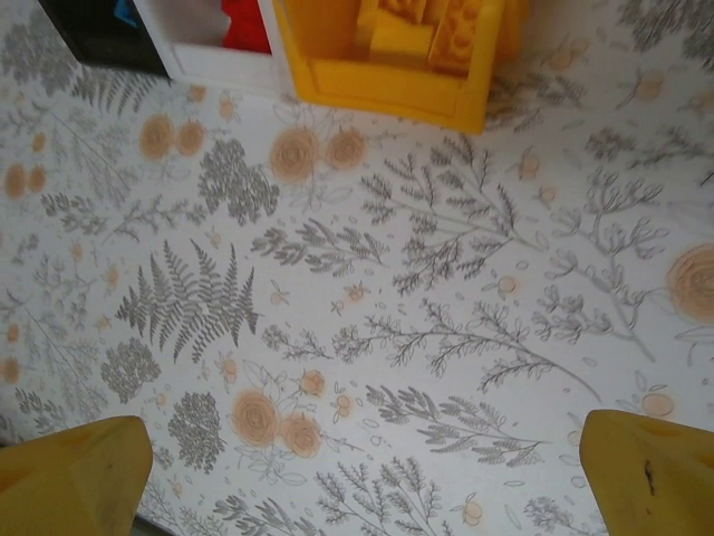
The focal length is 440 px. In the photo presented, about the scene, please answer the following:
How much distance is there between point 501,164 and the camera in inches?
10.00

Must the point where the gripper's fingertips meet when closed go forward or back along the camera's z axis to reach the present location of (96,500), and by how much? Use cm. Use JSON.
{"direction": "back", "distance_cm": 1.7}

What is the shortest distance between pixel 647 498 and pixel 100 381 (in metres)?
0.435

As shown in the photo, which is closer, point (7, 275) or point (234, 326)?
point (234, 326)

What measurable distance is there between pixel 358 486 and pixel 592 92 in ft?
0.902

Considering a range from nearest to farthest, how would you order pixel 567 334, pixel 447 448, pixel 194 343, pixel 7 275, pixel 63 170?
pixel 567 334, pixel 447 448, pixel 194 343, pixel 63 170, pixel 7 275

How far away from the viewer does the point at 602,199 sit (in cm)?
23.1

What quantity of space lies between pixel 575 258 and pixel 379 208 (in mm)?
120

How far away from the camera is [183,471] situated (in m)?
0.348

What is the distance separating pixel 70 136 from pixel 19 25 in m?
0.169

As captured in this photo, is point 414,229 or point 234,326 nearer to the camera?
point 414,229

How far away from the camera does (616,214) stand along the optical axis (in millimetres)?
228

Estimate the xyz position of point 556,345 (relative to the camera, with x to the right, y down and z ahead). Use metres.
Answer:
(0.107, 0.043, 0.238)

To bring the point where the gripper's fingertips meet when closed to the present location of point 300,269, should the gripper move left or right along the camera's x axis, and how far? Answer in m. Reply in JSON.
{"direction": "left", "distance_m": 0.043}

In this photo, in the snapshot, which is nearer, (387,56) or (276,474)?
(387,56)

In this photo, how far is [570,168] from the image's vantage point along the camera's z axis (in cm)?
23.8

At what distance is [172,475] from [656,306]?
364 mm

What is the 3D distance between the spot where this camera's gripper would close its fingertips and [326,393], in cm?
21.1

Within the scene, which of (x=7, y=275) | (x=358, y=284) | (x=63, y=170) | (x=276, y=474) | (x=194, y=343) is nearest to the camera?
(x=358, y=284)

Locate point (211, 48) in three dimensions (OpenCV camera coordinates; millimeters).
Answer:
(-101, -148, 292)

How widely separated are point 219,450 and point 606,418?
1.031 ft

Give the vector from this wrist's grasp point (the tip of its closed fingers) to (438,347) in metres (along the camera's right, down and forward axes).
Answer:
(0.047, 0.013, 0.172)

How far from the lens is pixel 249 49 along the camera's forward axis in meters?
0.307

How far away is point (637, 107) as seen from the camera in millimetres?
226

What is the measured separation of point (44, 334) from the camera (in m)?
0.433

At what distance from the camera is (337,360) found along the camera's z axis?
0.294 m

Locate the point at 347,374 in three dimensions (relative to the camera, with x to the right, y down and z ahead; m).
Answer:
(-0.008, 0.071, 0.290)
